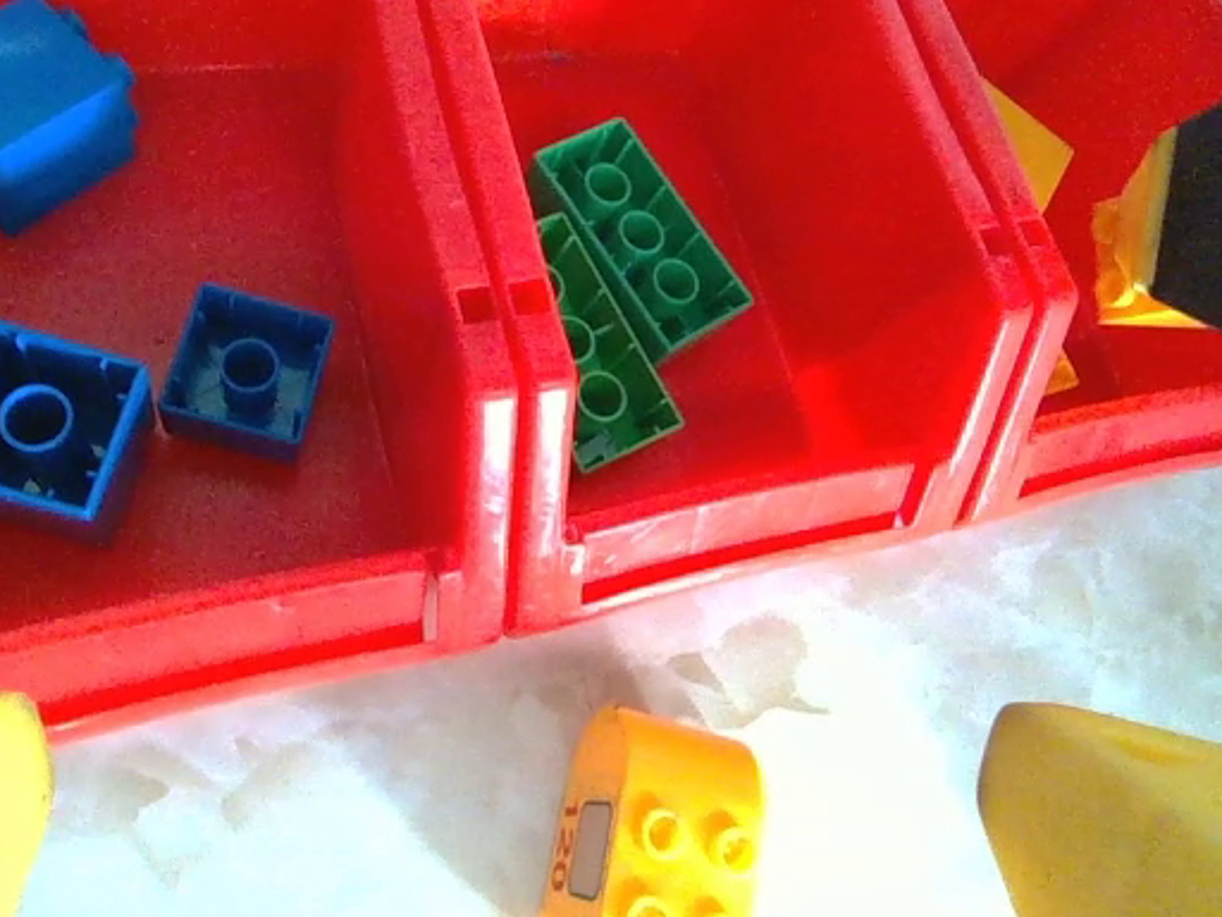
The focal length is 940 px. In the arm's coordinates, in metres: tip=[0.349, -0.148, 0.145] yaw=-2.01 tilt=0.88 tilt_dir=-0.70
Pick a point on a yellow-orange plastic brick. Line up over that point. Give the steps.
Yellow-orange plastic brick: pixel (652, 868)
Where the gripper would land: (339, 768)
Offset right in the picture: about 0.056 m
Offset up in the picture: about -0.019 m
Picture right, in the arm's axes = (cos(yaw), sin(yaw)) = (cos(-2.01), sin(-2.01)) = (-0.425, -0.905)
Picture up, in the arm's axes = (-sin(yaw), cos(yaw)) = (0.905, -0.425)
Move = offset right * picture right + offset up * picture up = 0.056 * (-0.425, -0.905) + (-0.019) * (0.905, -0.425) = (-0.041, -0.043) m
New position = tip + move = (0.349, -0.148) + (-0.041, -0.043) = (0.308, -0.191) m
Distance to move = sqrt((-0.041)^2 + (-0.043)^2) = 0.059 m
Already lined up (within 0.02 m)? 0.059 >= 0.02, so no
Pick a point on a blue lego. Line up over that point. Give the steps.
Blue lego: pixel (22, 111)
Where the gripper would land: (339, 768)
Offset right in the picture: about -0.085 m
Offset up in the picture: about 0.134 m
Picture right, in the arm's axes = (cos(yaw), sin(yaw)) = (cos(-2.01), sin(-2.01)) = (-0.425, -0.905)
Picture up, in the arm's axes = (-sin(yaw), cos(yaw)) = (0.905, -0.425)
Move = offset right * picture right + offset up * picture up = -0.085 * (-0.425, -0.905) + 0.134 * (0.905, -0.425) = (0.157, 0.020) m
New position = tip + move = (0.349, -0.148) + (0.157, 0.020) = (0.506, -0.128) m
Distance to move = sqrt(0.157^2 + 0.020^2) = 0.158 m
Already lined up (within 0.02 m)? 0.158 >= 0.02, so no
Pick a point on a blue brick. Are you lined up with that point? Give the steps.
Blue brick: pixel (249, 361)
Where the gripper would land: (339, 768)
Offset right in the picture: about -0.030 m
Offset up in the picture: about 0.087 m
Picture right, in the arm's axes = (cos(yaw), sin(yaw)) = (cos(-2.01), sin(-2.01)) = (-0.425, -0.905)
Picture up, in the arm's axes = (-sin(yaw), cos(yaw)) = (0.905, -0.425)
Move = offset right * picture right + offset up * picture up = -0.030 * (-0.425, -0.905) + 0.087 * (0.905, -0.425) = (0.091, -0.010) m
New position = tip + move = (0.349, -0.148) + (0.091, -0.010) = (0.440, -0.158) m
Distance to move = sqrt(0.091^2 + (-0.010)^2) = 0.092 m
Lined up (within 0.02 m)? 0.092 >= 0.02, so no
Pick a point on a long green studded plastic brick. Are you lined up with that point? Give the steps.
Long green studded plastic brick: pixel (669, 275)
Where the gripper would land: (339, 768)
Offset right in the picture: about 0.075 m
Offset up in the picture: about 0.124 m
Picture right, in the arm's axes = (cos(yaw), sin(yaw)) = (cos(-2.01), sin(-2.01)) = (-0.425, -0.905)
Picture up, in the arm's axes = (-sin(yaw), cos(yaw)) = (0.905, -0.425)
Move = offset right * picture right + offset up * picture up = 0.075 * (-0.425, -0.905) + 0.124 * (0.905, -0.425) = (0.080, -0.121) m
New position = tip + move = (0.349, -0.148) + (0.080, -0.121) = (0.429, -0.269) m
Distance to move = sqrt(0.080^2 + (-0.121)^2) = 0.145 m
Lined up (within 0.02 m)? 0.145 >= 0.02, so no
